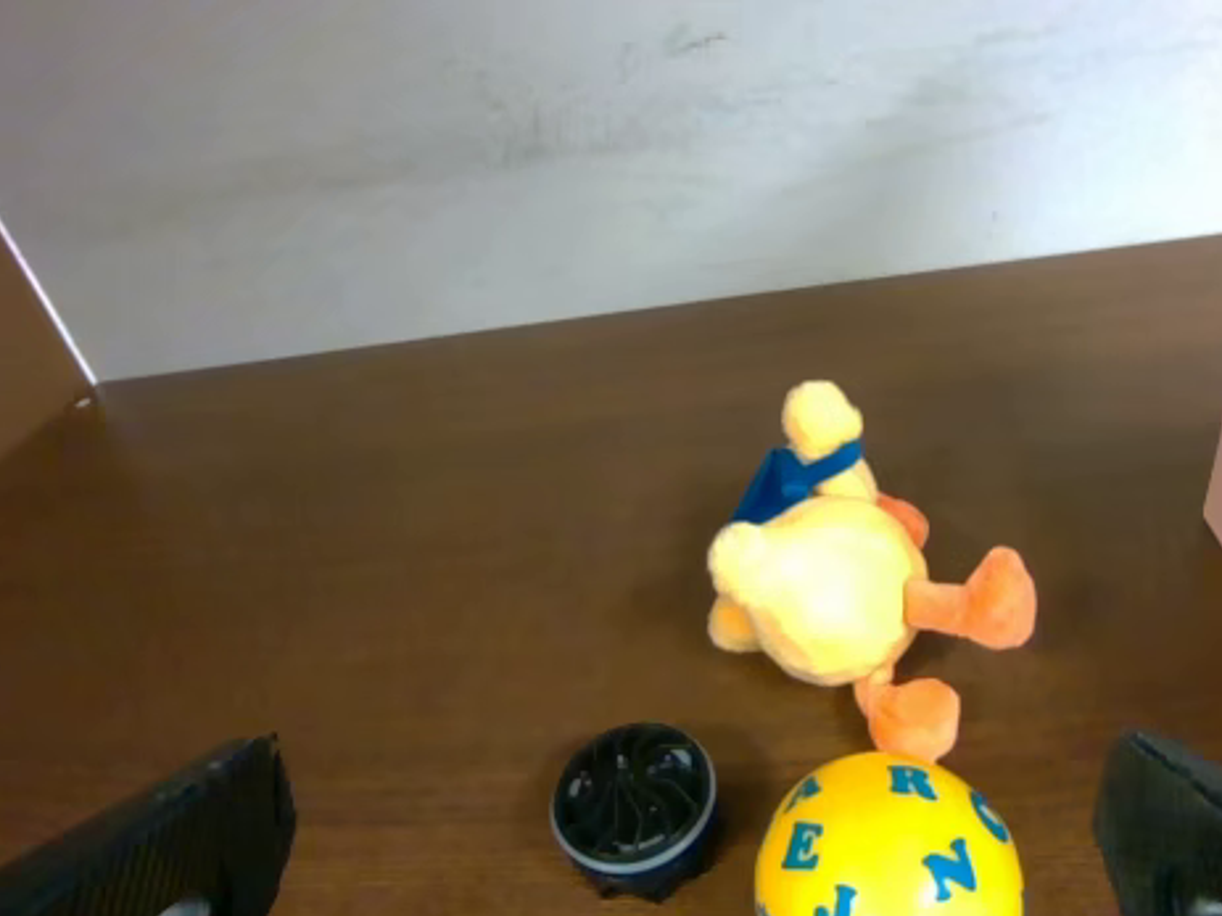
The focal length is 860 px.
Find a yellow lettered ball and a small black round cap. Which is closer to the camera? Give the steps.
Yellow lettered ball: pixel (890, 859), depth ≈ 20.6 cm
Small black round cap: pixel (634, 798), depth ≈ 26.2 cm
Compare the depths: 20.6 < 26.2
Answer: yellow lettered ball
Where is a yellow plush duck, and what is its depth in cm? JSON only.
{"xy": [830, 571], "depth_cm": 28.7}
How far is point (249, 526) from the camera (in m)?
0.470
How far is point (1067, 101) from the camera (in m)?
0.538
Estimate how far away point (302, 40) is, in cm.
54.1
